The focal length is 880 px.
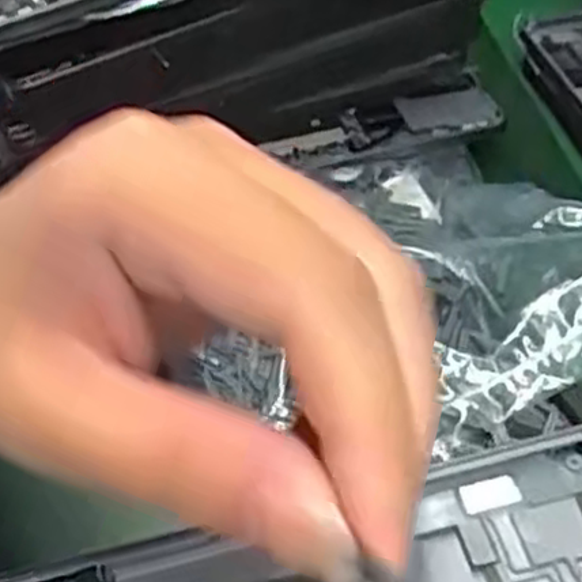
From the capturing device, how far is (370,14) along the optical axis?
17.09 inches

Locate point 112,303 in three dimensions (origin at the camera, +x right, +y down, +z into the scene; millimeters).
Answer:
(-29, 2, 142)

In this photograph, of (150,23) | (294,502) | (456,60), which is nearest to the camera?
(294,502)

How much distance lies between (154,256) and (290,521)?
4.3 centimetres

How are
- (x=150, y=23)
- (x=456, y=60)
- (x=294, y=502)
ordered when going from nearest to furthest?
1. (x=294, y=502)
2. (x=150, y=23)
3. (x=456, y=60)

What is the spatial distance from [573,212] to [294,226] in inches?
11.90

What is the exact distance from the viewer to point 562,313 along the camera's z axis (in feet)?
1.269

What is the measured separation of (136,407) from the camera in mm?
139

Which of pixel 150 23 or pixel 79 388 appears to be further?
pixel 150 23

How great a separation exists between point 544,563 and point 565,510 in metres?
0.012

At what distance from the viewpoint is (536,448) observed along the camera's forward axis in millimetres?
193

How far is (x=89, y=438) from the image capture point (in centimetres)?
14.1

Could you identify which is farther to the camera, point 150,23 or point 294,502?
point 150,23

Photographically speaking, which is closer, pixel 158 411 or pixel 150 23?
pixel 158 411

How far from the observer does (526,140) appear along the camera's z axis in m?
0.470

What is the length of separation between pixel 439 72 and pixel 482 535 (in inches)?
13.00

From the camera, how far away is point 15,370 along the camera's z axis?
144 mm

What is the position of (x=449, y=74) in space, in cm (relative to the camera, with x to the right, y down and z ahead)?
(8.3, -11.4, 46.7)

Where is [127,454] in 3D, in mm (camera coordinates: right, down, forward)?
(-26, 26, 139)

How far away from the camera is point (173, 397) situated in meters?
0.138

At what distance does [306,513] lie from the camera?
0.123m

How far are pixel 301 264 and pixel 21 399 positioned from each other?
0.179ft

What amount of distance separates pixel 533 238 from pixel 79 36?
0.212 metres
